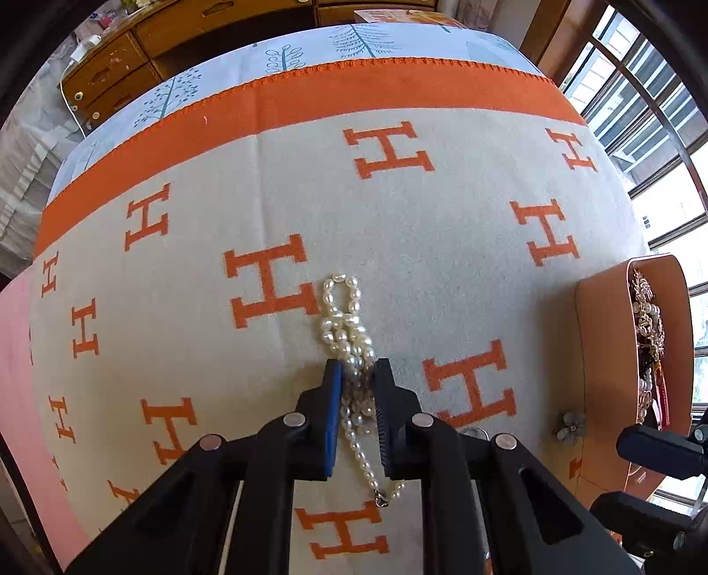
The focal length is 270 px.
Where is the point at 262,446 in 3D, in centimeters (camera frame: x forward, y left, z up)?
(6.5, 2.5, -4.1)

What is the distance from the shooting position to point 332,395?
95mm

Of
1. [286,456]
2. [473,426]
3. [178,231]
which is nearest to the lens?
[286,456]

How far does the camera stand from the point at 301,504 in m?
0.116

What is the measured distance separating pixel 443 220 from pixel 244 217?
0.369ft

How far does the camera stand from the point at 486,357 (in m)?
0.128

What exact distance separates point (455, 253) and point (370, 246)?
0.046 m

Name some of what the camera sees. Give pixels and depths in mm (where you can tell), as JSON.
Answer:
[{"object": "white pearl necklace", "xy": [343, 319]}, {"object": "small flower earring", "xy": [568, 427], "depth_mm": 110}, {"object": "tray", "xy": [602, 354]}]

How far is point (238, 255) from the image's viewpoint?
14.0 cm

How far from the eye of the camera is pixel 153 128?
0.540ft

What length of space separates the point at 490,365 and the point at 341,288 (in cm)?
8.8

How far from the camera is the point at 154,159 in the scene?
157mm

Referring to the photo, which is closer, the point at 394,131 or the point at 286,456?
the point at 286,456

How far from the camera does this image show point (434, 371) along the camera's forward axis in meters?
0.127

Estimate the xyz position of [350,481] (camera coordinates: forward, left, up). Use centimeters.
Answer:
(11.9, 0.1, -9.4)

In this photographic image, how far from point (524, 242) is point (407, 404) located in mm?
120

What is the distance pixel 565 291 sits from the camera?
13.2 centimetres

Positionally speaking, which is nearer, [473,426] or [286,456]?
[286,456]
